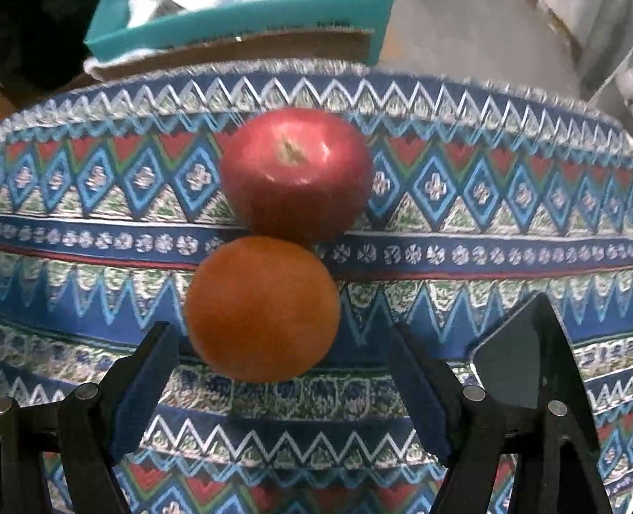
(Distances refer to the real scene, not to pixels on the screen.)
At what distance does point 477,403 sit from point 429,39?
3.137 feet

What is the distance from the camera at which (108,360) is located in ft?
0.50

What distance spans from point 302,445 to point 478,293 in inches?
5.22

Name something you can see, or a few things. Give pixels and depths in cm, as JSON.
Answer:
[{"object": "round orange fruit", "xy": [262, 308], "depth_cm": 11.3}, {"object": "glossy red apple", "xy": [297, 173], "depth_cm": 12.4}]

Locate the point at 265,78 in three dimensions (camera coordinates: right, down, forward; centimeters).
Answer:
(-2.9, -11.0, 17.5)

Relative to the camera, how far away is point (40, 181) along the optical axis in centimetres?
16.1

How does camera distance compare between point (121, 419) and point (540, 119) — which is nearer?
point (121, 419)

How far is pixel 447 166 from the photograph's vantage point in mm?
185

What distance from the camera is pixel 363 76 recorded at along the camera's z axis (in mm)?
176

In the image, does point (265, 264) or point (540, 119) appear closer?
point (265, 264)

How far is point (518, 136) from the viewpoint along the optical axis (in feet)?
0.60

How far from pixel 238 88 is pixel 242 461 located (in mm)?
219

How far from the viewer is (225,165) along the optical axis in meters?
0.13

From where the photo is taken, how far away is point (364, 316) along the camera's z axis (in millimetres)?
173

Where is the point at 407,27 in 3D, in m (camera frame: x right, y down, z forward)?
(0.281, -0.650, 0.725)

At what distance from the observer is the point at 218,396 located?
0.16 m

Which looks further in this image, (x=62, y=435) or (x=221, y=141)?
(x=221, y=141)

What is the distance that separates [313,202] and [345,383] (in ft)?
0.32
